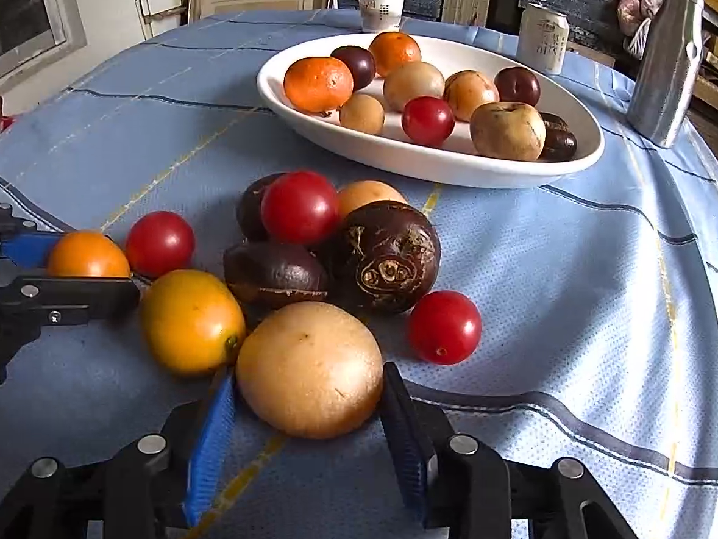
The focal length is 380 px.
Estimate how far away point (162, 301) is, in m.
0.117
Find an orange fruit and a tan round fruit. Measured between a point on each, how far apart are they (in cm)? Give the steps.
Orange fruit: pixel (317, 82), depth ≈ 21.3 cm
Tan round fruit: pixel (310, 368), depth ≈ 10.3 cm
Offset across the image ≈ 14.9 cm
Depth offset = 21.3 - 10.3 = 11.0 cm
Total distance = √(offset across the image² + depth offset²) = √(14.9² + 11.0²) = 18.5 cm
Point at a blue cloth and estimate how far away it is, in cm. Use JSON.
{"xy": [628, 291], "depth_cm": 13.8}
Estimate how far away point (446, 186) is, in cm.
19.9
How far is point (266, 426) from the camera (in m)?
0.117
